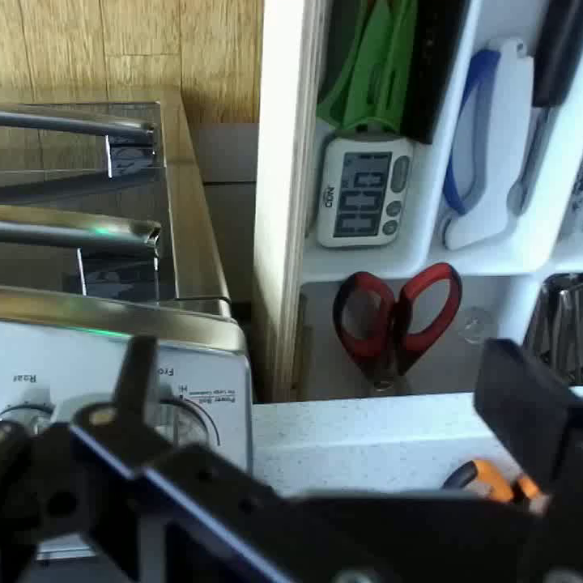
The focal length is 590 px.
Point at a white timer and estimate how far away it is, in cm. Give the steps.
Location: (363, 191)
Endpoints: (357, 248), (368, 141)
Size in the image = √((368 − 357)² + (248 − 141)²) = 108 px
Actual size ≈ 7.8 cm
Distance from the camera = focal length × actual size ÷ size in the image = 590 × 7.8 ÷ 108 = 42.6 cm
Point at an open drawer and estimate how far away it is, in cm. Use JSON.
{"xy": [280, 244], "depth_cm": 40.9}
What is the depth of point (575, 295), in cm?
46.5
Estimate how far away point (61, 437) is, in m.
0.115
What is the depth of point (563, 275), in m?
0.451
